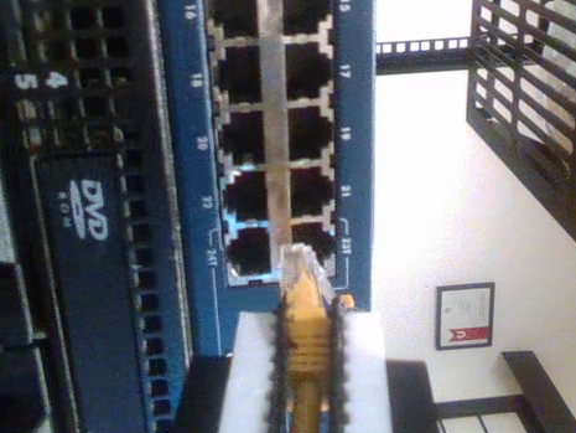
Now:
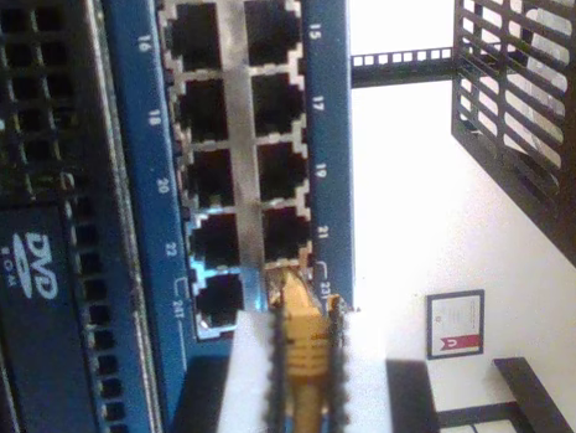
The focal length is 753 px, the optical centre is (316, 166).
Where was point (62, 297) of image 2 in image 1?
[111, 239]
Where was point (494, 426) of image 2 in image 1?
[501, 418]
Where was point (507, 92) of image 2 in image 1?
[522, 80]
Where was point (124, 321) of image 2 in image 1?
[165, 264]
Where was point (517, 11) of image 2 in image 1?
[534, 1]
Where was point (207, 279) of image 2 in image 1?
[238, 231]
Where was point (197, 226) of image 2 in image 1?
[231, 182]
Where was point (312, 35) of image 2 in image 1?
[342, 8]
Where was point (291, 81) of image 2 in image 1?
[321, 50]
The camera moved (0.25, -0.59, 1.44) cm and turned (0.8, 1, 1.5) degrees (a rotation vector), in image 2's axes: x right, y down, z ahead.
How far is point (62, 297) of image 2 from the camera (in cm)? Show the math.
Same point in image 1: (111, 239)
Lens distortion: small
Corrected for the turn = (111, 239) rotated by (-0.8, -1, -1.5) degrees = (99, 256)
Shift in y = 256 − 297 = -41 px
Pixels from centre = 256 − 166 = 90 px
Depth = (focal length × move down − pixels from centre × move ahead) / shift = (753 × (-0.59) − 90 × 1.44) / (-41) = (-444.27 − 129.6) / (-41) = -573.87 / (-41) = 14.0 cm
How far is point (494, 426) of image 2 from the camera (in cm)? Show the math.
Same point in image 1: (501, 418)
Lens distortion: small
Corrected for the turn = (501, 418) rotated by (-0.8, -1, -1.5) degrees = (495, 424)
Shift in y = 424 − 426 = -2 px, too small to triangulate
Depth ≈ 385.6 cm
